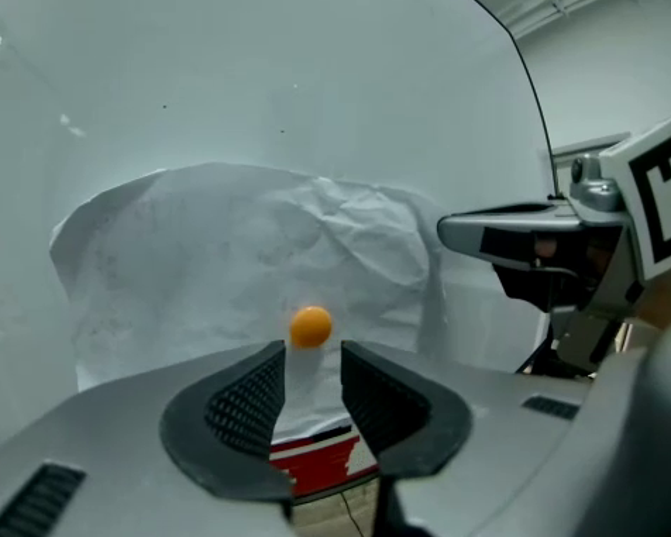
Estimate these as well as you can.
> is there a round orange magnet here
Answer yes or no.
yes
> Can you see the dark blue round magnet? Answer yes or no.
no
